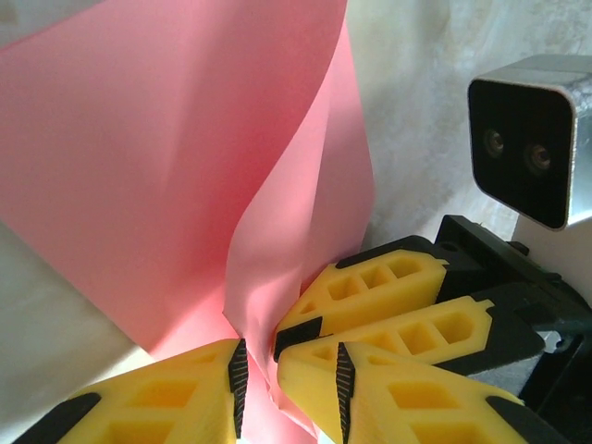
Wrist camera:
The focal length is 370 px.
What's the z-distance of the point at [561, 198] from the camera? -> About 0.101 m.
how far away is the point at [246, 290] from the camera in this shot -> About 0.103 m.
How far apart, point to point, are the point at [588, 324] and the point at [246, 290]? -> About 0.097 m.
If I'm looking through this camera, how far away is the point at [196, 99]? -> About 0.084 m.
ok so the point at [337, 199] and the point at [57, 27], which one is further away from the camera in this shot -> The point at [337, 199].
